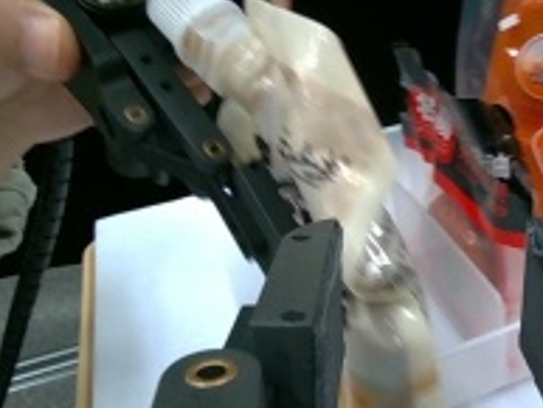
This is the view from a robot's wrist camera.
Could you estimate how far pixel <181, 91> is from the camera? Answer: 18.3 cm
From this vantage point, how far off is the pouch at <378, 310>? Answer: 14.0 cm
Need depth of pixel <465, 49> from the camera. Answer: 33.6 cm
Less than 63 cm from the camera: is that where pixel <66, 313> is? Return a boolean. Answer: false
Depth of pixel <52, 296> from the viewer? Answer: 162.3 cm
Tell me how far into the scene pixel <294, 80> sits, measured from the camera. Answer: 16.5 cm
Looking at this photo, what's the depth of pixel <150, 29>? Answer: 19.3 cm
